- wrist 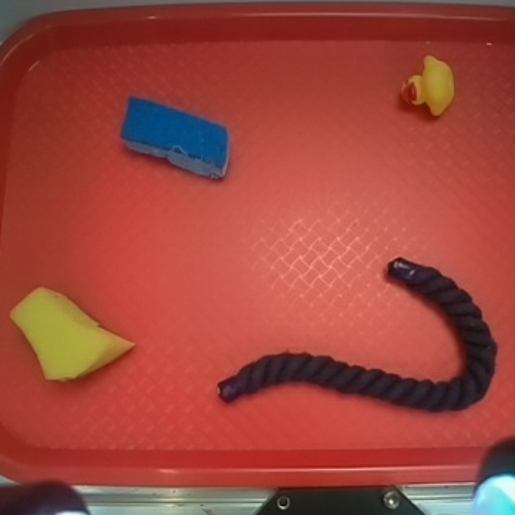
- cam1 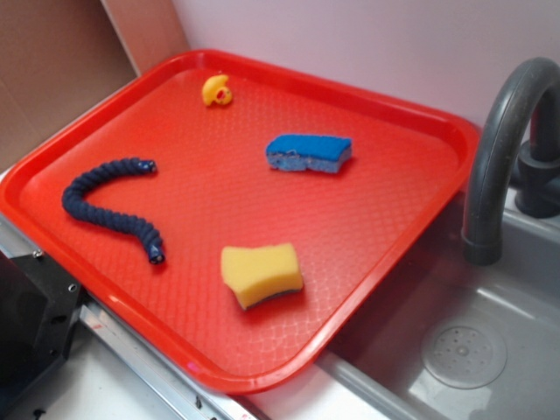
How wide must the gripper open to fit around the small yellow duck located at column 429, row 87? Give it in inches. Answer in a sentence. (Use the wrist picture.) From the image, the width of the small yellow duck located at column 429, row 87 is estimated at 1.0 inches.
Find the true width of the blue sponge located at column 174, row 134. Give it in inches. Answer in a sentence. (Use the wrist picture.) The width across the blue sponge located at column 174, row 134 works out to 1.2 inches.
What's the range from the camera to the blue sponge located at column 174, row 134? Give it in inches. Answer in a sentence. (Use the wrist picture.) The estimated depth of the blue sponge located at column 174, row 134 from the camera is 11.2 inches.
